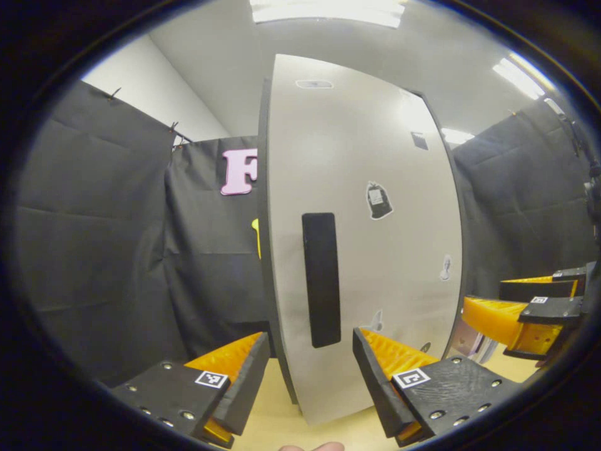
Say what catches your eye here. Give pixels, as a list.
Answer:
- black vertical handle (322,279)

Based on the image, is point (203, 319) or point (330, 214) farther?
point (203, 319)

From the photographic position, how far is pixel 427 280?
176mm

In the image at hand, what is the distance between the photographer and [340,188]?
16.6cm

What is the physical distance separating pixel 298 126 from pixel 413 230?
0.522 ft

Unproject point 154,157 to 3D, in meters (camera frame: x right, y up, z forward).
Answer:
(-0.485, 0.255, 0.494)

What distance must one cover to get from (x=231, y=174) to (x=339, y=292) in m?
0.602

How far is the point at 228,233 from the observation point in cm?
57.0

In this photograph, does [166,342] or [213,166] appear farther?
[213,166]

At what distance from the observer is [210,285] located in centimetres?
51.2

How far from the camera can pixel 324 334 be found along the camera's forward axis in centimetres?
15.0

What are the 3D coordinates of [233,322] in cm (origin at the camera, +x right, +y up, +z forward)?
(-20.1, -32.4, 50.3)

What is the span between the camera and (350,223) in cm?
16.4

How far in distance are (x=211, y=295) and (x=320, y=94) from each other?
0.586 metres

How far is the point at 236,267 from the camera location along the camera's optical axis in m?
0.545

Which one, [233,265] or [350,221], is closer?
[350,221]

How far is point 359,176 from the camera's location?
17.0 centimetres

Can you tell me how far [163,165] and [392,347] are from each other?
30.10 inches
